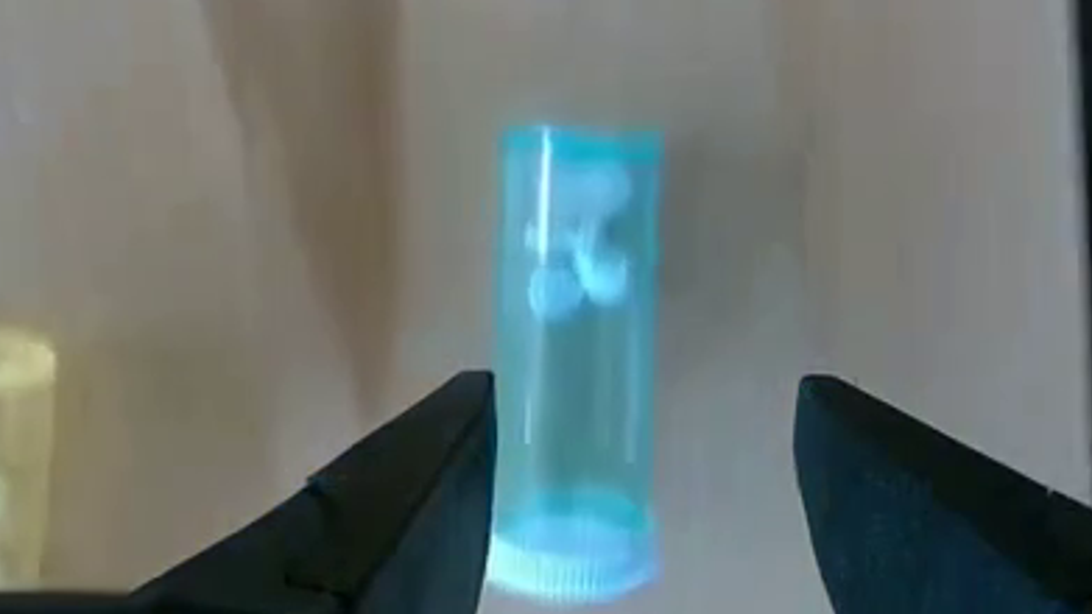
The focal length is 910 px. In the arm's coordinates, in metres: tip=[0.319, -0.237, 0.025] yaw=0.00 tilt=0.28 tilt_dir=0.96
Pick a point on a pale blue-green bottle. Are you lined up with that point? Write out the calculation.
Pale blue-green bottle: pixel (576, 358)
Going straight down, the gripper lands at: (626, 374)
Offset right in the picture ~ -0.007 m
Offset up in the picture ~ 0.003 m
Picture right, in the arm's axes = (cos(yaw), sin(yaw)) = (cos(0.00), sin(0.00)) = (1.000, 0.000)
Picture up, in the arm's axes = (-sin(yaw), cos(yaw)) = (0.000, 1.000)
Move = offset right * picture right + offset up * picture up = -0.007 * (1.000, 0.000) + 0.003 * (0.000, 1.000) = (-0.007, 0.003) m
Target = tip + move = (0.319, -0.237) + (-0.007, 0.003) = (0.312, -0.234) m
Distance to move = sqrt((-0.007)**2 + 0.003**2) = 0.008 m
Lined up (within 0.02 m)? 0.008 < 0.02, so yes
